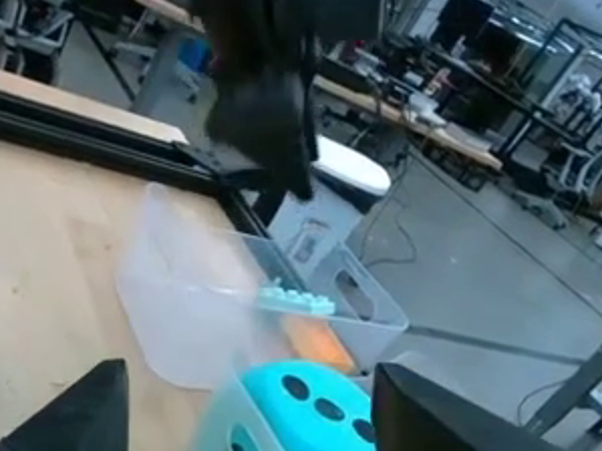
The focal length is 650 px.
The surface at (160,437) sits 15 inches from the camera.
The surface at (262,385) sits 13 inches from the camera.
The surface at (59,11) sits 80 inches from the camera.
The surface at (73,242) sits 20 inches from the camera.
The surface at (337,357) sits 18 inches from the camera.
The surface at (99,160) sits 25 inches from the camera.
